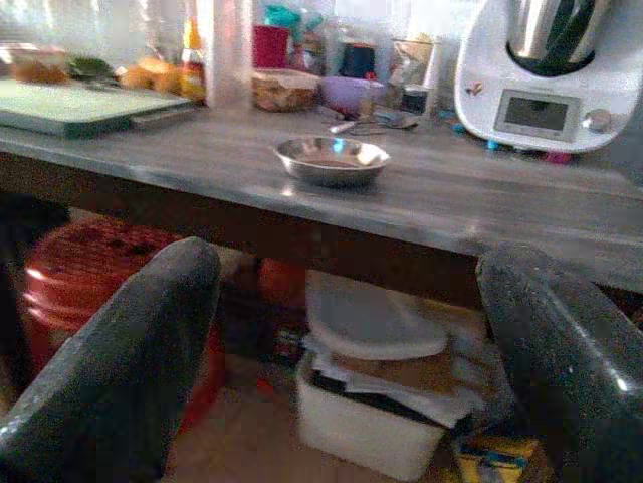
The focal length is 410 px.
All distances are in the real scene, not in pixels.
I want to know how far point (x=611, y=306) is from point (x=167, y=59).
103.0 centimeters

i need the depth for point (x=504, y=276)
The camera is 8.6 centimeters from point (x=504, y=276).

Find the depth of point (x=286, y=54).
About 89.9 centimeters from the camera.

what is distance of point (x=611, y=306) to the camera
Roughly 6.7 centimeters from the viewpoint.

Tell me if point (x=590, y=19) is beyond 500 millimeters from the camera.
yes

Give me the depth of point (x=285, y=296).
Close to 103.5 centimeters.

